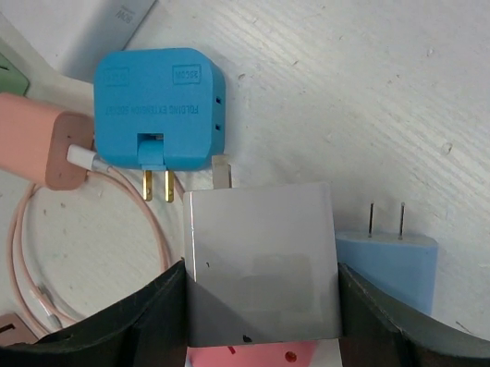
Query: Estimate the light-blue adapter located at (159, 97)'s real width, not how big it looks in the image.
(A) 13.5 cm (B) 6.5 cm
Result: B
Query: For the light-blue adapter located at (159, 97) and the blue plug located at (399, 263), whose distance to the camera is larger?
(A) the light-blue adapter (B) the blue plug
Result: A
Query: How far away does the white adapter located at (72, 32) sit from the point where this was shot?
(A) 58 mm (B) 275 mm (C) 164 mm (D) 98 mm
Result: C
